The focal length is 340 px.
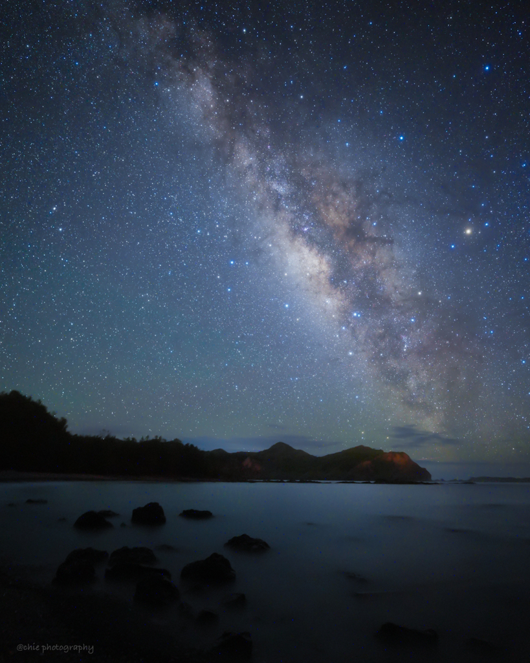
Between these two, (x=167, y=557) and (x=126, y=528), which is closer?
(x=167, y=557)

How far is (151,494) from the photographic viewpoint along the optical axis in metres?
28.6

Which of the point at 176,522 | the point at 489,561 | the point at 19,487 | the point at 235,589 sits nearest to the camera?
the point at 235,589

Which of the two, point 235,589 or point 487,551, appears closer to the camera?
point 235,589

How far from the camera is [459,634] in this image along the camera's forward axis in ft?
19.6

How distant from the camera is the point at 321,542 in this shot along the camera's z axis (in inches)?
542

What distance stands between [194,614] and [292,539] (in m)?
9.89

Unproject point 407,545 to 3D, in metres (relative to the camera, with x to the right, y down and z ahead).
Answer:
(5.84, 8.78, 13.88)

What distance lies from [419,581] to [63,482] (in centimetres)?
3610

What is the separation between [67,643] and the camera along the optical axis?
409cm

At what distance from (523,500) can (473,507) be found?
20086 mm

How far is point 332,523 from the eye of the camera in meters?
19.4

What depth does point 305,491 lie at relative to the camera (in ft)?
148

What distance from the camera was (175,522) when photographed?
52.1 ft

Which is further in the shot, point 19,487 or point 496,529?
point 19,487

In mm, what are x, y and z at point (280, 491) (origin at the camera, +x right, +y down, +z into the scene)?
(2022, 20767, 44031)

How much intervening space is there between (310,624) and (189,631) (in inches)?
97.5

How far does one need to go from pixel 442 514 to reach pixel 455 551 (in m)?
15.8

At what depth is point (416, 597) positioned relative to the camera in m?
7.73

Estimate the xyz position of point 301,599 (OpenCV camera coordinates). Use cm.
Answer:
(79, 587, 740)

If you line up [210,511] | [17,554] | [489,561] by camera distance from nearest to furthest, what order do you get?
[17,554] < [489,561] < [210,511]

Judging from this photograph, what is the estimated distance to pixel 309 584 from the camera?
8445 millimetres

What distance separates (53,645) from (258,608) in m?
3.85
